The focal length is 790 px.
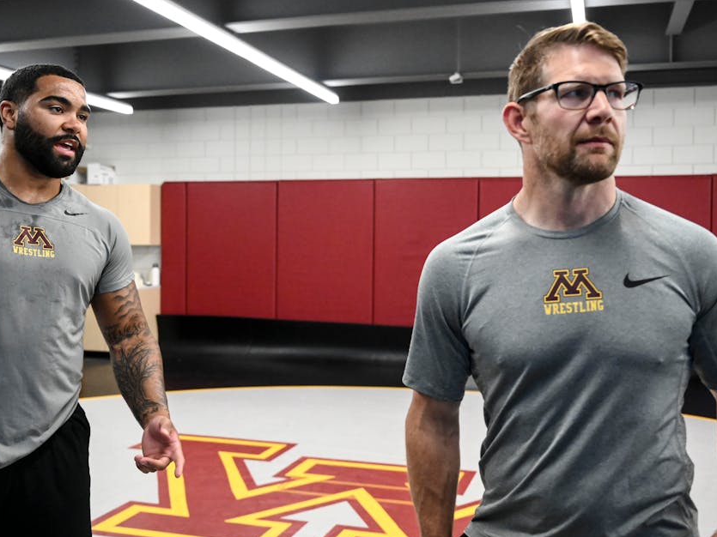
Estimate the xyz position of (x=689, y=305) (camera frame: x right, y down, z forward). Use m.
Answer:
(0.56, 0.06, 1.37)

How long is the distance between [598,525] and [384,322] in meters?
8.11

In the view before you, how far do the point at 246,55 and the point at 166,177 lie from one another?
431 centimetres

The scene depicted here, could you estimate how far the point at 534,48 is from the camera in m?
1.47

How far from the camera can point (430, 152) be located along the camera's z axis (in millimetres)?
9724

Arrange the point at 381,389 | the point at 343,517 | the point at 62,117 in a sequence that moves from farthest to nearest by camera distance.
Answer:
1. the point at 381,389
2. the point at 343,517
3. the point at 62,117

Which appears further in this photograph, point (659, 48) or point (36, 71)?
point (659, 48)

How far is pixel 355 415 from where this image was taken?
631cm

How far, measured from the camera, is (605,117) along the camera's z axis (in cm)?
138

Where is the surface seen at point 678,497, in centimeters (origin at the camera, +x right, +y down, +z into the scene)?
(54, 39, 135)

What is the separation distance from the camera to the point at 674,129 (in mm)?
8948

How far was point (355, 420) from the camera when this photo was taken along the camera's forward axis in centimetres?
611

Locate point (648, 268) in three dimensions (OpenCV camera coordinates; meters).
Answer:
(0.50, 0.00, 1.37)

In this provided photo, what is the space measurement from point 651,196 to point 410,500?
569 centimetres

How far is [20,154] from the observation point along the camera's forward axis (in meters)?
1.97

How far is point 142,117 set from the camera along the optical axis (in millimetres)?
10841

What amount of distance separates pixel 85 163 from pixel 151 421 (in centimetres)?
976

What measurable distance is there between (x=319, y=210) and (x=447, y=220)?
1599 millimetres

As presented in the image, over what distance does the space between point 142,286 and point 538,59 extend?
9.20 metres

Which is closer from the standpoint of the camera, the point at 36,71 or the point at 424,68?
the point at 36,71

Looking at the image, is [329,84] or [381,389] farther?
[329,84]

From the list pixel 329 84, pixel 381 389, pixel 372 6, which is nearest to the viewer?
pixel 372 6

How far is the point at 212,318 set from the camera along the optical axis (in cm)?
1027
